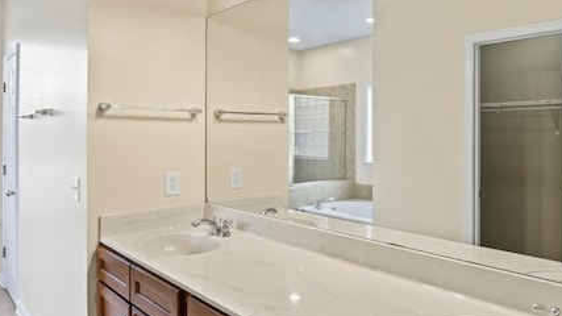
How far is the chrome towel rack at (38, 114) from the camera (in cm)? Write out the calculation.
Endpoints: (18, 116), (54, 111)
Actual size ≈ 22.7 cm
Apparent size = √((54 − 18)² + (116 − 111)²) = 36 px
Focal length ≈ 430 px
Distance from the camera = focal length × actual size / apparent size = 430 × 22.7 / 36 = 271.1 cm
